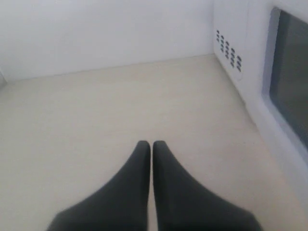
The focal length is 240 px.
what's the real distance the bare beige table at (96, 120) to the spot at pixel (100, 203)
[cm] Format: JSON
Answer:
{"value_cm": 43}
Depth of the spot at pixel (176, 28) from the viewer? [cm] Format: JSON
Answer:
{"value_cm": 61}
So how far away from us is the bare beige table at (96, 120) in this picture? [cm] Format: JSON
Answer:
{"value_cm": 48}
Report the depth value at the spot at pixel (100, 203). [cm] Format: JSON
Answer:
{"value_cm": 6}
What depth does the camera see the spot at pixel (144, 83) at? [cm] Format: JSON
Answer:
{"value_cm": 58}
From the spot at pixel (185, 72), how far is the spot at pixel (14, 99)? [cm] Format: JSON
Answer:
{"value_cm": 44}
